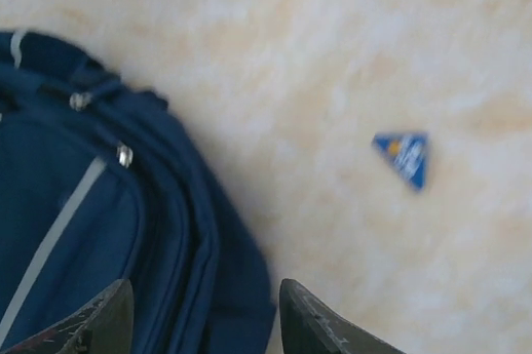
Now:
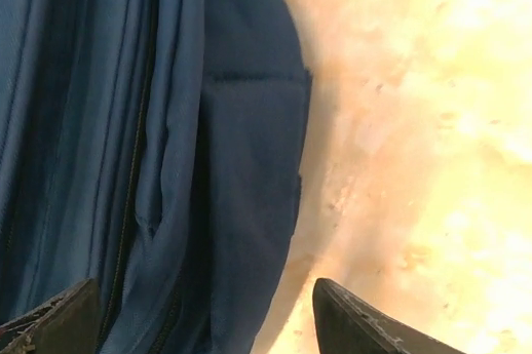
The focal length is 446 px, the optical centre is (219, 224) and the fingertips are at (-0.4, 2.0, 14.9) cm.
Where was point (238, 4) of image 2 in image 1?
[237, 262]
